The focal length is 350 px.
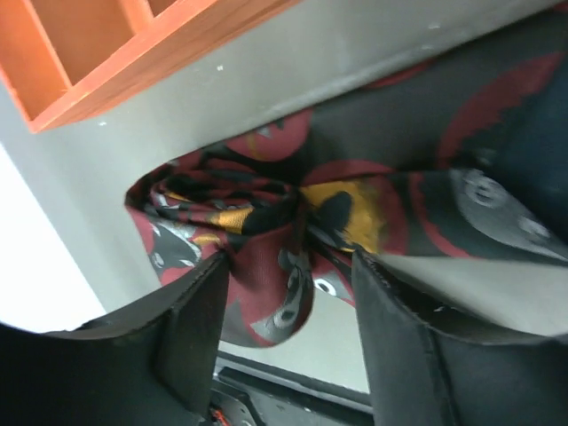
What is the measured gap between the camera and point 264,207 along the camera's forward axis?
0.463ft

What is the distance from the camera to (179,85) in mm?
195

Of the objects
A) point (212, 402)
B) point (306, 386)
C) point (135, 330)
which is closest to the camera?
point (135, 330)

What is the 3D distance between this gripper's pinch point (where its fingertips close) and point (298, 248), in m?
0.005

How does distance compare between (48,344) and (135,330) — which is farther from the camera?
(135,330)

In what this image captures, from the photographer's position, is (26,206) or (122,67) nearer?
(122,67)

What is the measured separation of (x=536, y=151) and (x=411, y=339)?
71 mm

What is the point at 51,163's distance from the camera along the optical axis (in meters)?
0.388

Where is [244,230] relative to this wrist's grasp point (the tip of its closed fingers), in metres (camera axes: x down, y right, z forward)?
(-0.012, -0.019, -0.011)

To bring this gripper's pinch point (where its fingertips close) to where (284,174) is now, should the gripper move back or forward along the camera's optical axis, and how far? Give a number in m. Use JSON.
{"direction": "forward", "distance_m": 0.022}

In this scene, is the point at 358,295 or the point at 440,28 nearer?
the point at 440,28

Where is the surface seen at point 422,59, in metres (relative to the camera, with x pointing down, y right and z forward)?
(-0.051, 0.045, 0.114)

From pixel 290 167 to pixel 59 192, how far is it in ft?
1.238

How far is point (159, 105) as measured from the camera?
8.46 inches

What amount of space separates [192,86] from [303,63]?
0.250 ft

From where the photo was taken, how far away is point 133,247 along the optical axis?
0.352 metres

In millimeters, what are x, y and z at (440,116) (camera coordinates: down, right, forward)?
(-32, 50, 113)

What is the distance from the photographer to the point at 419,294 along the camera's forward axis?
0.095 metres

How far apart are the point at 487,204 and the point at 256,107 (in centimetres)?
10.9

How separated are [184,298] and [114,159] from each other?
23.6 cm

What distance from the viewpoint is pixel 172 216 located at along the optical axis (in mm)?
156

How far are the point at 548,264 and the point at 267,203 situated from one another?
0.101 metres

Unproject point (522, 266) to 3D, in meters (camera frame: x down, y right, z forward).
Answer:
(0.019, 0.086, 0.126)

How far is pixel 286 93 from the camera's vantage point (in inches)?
6.06

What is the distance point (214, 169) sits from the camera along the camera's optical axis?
0.185 meters

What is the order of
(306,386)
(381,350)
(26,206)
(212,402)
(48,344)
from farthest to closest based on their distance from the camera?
(26,206) → (212,402) → (306,386) → (381,350) → (48,344)

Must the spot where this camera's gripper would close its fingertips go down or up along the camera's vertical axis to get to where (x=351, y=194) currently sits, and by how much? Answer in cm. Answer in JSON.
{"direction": "up", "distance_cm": 2.7}
